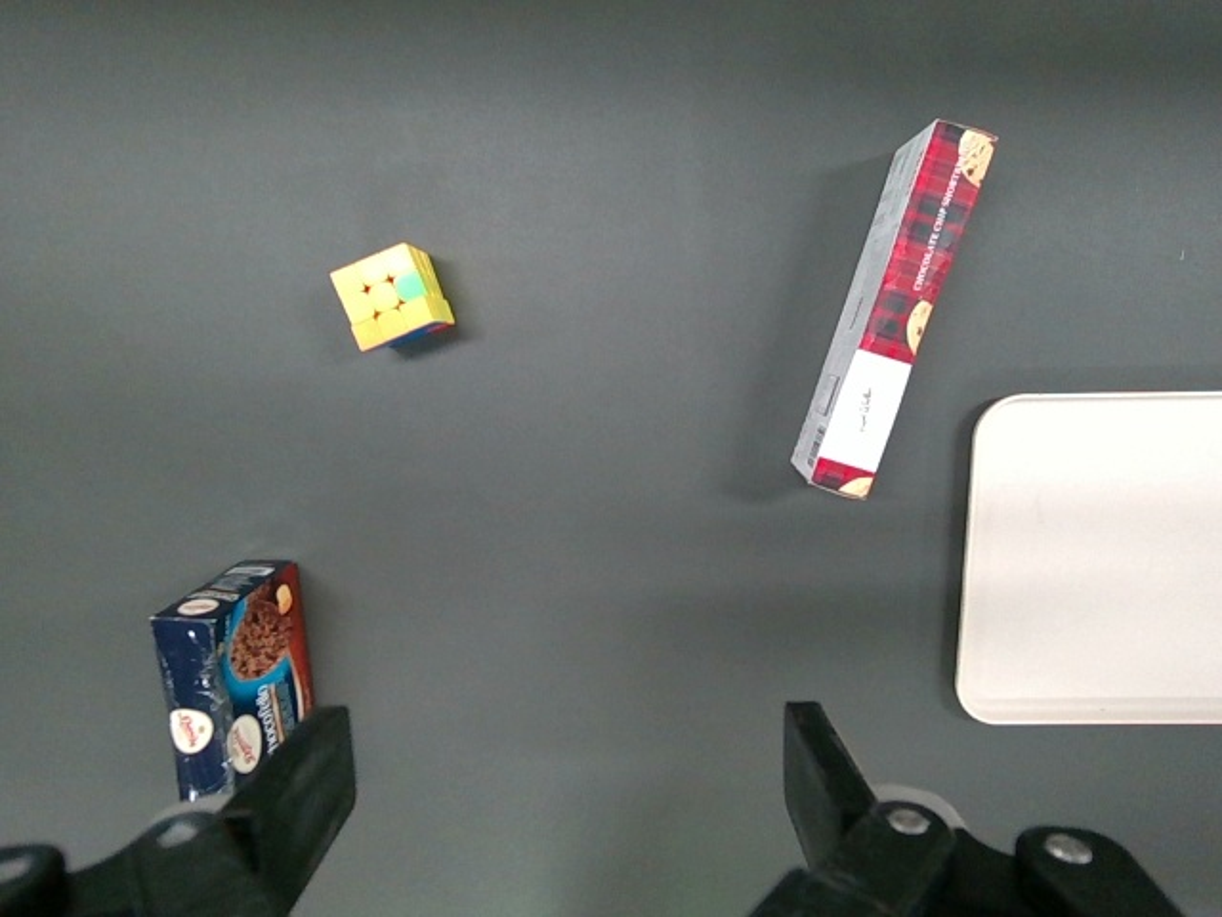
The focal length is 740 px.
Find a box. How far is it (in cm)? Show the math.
Location: (894, 304)
Edges: (821, 487), (955, 125)
Size in the image = sqrt((955 - 821)^2 + (487 - 125)^2) = 386 px
True size ≈ 23.2 cm
Distance = focal length * true size / size in the image = 740 * 23.2 / 386 = 44.5 cm
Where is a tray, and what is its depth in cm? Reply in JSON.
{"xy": [1098, 556], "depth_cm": 56.6}
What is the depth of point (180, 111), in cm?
53.4
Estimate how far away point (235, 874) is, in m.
0.091
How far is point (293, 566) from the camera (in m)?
0.587
